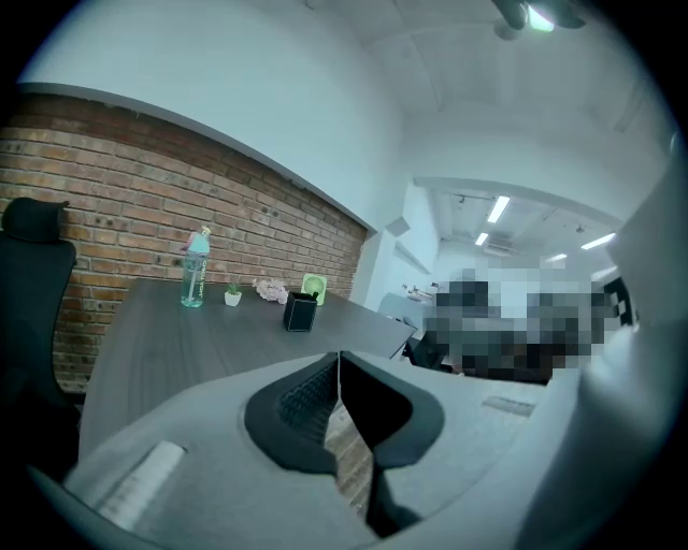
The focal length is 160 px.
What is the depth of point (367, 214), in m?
1.41
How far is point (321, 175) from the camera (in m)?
0.92
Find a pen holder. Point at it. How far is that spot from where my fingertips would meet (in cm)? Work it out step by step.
Where the fingertips would meet: at (352, 347), depth ≈ 11.0 cm
Pen holder: at (299, 309), depth ≈ 53.1 cm
Ahead = object depth - fingertip depth = 53.1 - 11.0 = 42.1 cm
Right of the fingertips ≈ -15.0 cm
Down from the fingertips ≈ 7.3 cm
Distance = √(ahead² + right² + down²) = √(42.1² + (-15.0)² + 7.3²) = 45.3 cm
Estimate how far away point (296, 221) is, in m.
1.03
